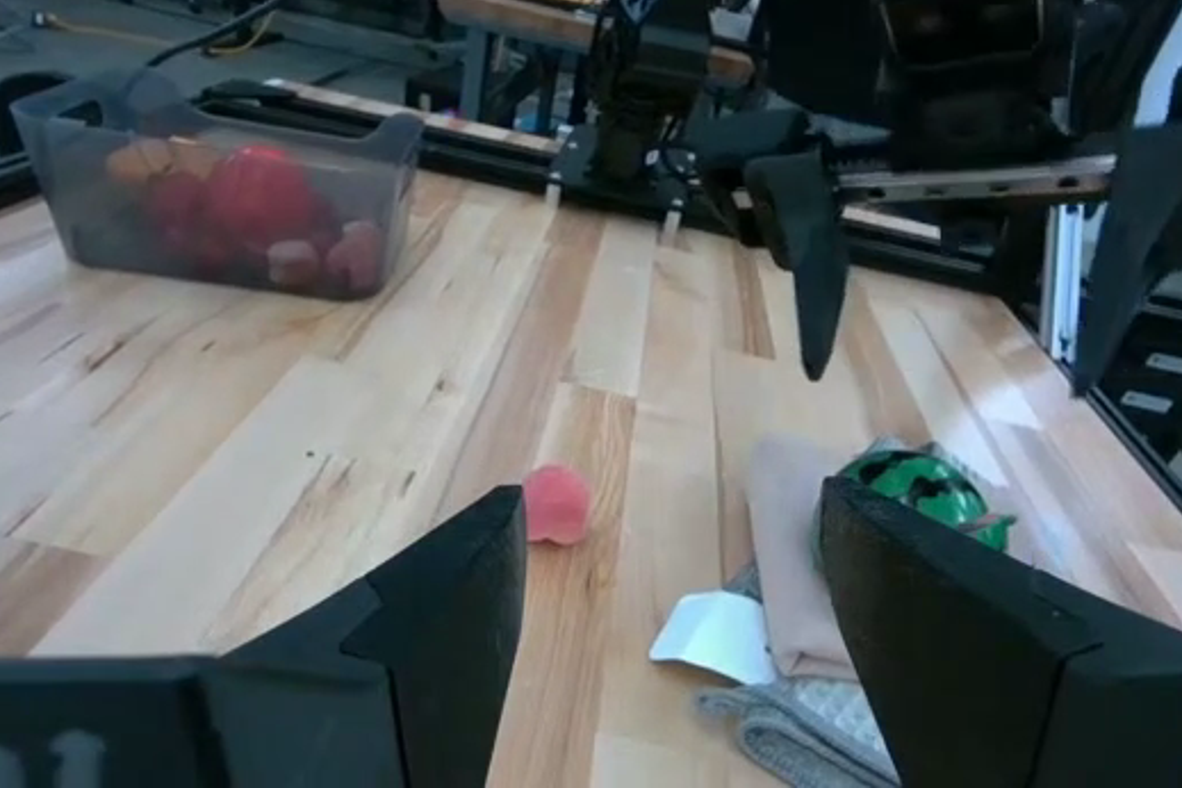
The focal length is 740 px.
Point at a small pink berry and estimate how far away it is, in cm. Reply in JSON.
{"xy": [556, 509], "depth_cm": 29.5}
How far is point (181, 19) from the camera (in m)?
3.936
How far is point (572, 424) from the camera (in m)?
0.379
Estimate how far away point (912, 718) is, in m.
0.081
